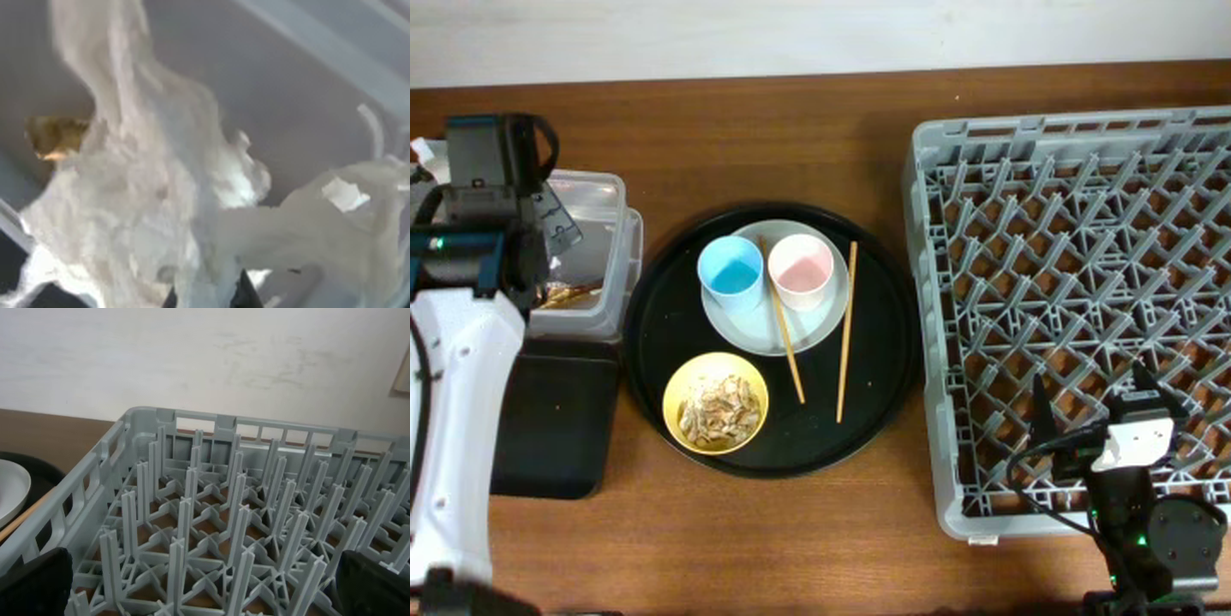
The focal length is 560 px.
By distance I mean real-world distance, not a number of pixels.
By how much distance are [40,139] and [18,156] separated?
0.024 metres

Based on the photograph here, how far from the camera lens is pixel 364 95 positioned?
33.5 cm

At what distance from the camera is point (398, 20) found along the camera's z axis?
0.828ft

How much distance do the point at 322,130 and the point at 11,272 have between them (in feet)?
0.643

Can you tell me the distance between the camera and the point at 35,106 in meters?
0.341

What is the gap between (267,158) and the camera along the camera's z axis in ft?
1.077

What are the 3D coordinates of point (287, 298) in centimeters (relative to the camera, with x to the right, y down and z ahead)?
(4.6, 7.9, 31.8)

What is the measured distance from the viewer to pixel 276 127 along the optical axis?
1.093 ft

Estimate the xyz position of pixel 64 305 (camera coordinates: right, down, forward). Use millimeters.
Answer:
(-77, 83, 323)

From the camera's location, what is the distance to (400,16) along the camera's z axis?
0.249 meters

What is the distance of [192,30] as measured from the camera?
0.345 m

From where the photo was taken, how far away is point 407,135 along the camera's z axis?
330 millimetres

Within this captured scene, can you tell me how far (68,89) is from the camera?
1.123ft

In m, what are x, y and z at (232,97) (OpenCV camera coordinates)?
(0.017, -0.034, 0.337)

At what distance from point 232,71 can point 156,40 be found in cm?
5.1
